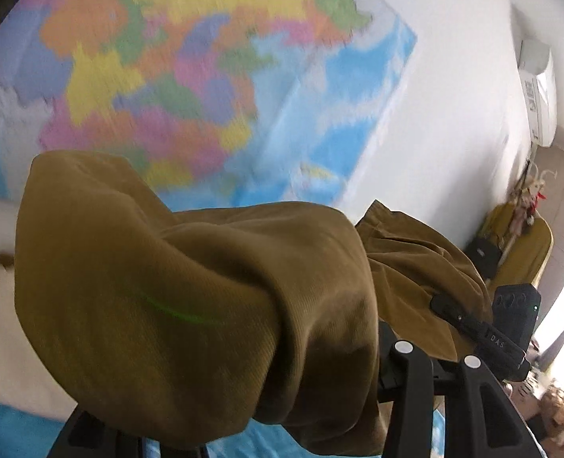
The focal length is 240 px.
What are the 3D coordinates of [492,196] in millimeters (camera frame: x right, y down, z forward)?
(1099, -187, 923)

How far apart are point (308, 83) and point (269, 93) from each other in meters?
0.072

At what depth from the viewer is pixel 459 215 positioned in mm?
812

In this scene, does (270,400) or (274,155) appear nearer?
(270,400)

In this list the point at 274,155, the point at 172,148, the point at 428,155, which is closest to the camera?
the point at 172,148

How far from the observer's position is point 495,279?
81.4cm

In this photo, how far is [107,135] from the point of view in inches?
10.51

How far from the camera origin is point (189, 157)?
0.344 metres

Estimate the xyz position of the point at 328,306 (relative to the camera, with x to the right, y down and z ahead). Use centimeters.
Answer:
(1.4, 2.3, 6.9)

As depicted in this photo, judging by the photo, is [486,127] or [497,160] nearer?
[486,127]

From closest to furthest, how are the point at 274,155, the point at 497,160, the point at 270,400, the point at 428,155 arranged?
the point at 270,400 → the point at 274,155 → the point at 428,155 → the point at 497,160

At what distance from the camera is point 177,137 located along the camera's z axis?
12.60 inches

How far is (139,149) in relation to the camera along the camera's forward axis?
0.988 feet

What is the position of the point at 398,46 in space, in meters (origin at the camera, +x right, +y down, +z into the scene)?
(0.237, -0.390, 0.365)

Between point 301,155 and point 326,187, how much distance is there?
94mm

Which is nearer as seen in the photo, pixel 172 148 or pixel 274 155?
pixel 172 148

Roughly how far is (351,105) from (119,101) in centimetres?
39.3

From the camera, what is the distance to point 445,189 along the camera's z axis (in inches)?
26.67

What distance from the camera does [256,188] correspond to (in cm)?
42.0

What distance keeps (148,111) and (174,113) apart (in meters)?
0.040

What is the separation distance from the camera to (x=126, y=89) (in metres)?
0.251

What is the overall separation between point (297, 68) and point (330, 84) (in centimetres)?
7.1

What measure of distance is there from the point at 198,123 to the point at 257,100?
3.85 inches
